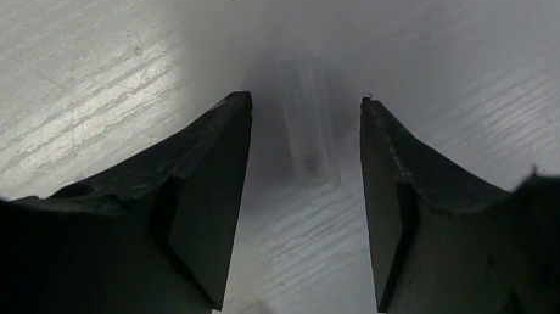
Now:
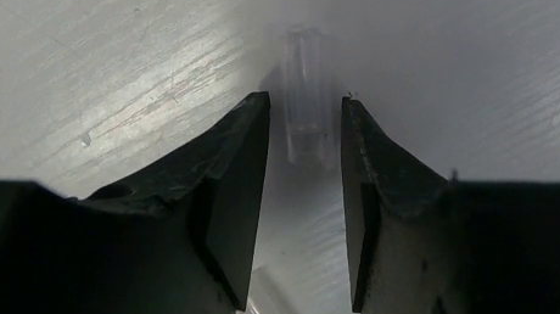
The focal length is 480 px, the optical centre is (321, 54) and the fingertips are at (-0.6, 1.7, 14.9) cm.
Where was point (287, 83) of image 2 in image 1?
[285, 104]
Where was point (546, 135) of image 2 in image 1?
[525, 161]
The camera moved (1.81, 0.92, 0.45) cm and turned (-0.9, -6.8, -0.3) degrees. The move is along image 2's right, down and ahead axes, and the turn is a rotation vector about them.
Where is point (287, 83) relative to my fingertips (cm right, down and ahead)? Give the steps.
In image 1: (285, 104)
Lens distortion: small
Corrected for the turn = (285, 104) rotated by (0.9, 6.8, 0.3) degrees = (342, 96)
Shift in x = 342 - 287 = 55 px
Pixels from centre = 342 - 321 = 21 px
Depth = (focal length * move right - pixels from centre * move ahead) / shift = (480 * 1.81 - 21 * 0.45) / 55 = (868.8 - 9.45) / 55 = 859.35 / 55 = 15.6 cm
Right of the camera = (x - centre x) * depth / focal length = (287 - 321) * 15.6 / 480 = -1.1 cm
Down from the camera = (y - centre y) * depth / focal length = (83 - 54) * 15.6 / 480 = 0.9 cm
Offset = (right, down, depth) - fingertips = (-1.1, 0.9, 15.6) - (-0.6, 1.7, 14.9) = (-0.5, -0.8, 0.7) cm
Would the fingertips close on that exact spot? maybe
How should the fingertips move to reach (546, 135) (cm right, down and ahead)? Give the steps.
In image 1: (525, 161)
Lens distortion: small
Corrected for the turn = (525, 161) rotated by (0.9, 6.8, 0.3) degrees = (595, 161)
Shift in x = 595 - 546 = 49 px
Pixels from centre = 595 - 321 = 274 px
Depth = (focal length * move right - pixels from centre * move ahead) / shift = (480 * 1.81 - 274 * 0.45) / 49 = (868.8 - 123.3) / 49 = 745.5 / 49 = 15.2 cm
Right of the camera = (x - centre x) * depth / focal length = (546 - 321) * 15.2 / 480 = 7.1 cm
Down from the camera = (y - centre y) * depth / focal length = (135 - 54) * 15.2 / 480 = 2.6 cm
Offset = (right, down, depth) - fingertips = (7.1, 2.6, 15.2) - (-0.6, 1.7, 14.9) = (7.7, 0.9, 0.3) cm
Would the fingertips close on that exact spot? no
